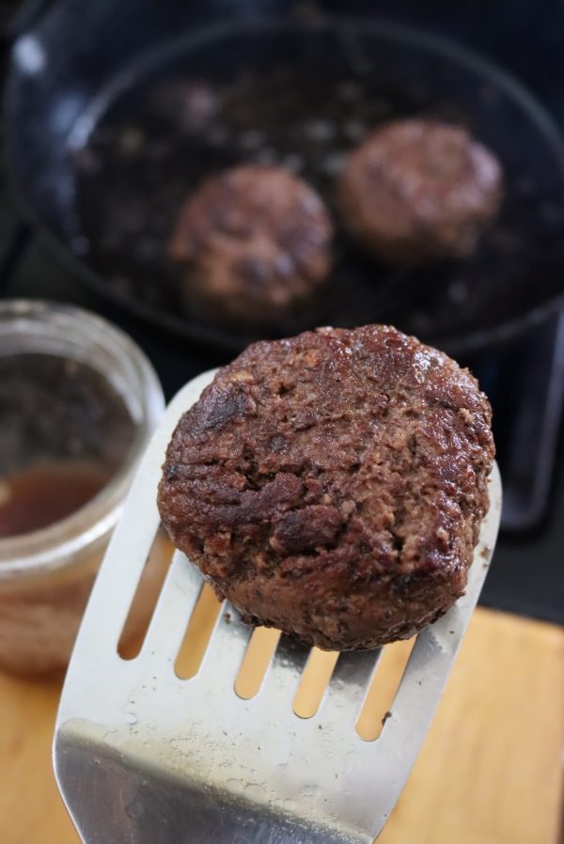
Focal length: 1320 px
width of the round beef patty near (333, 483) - 3.1 inches
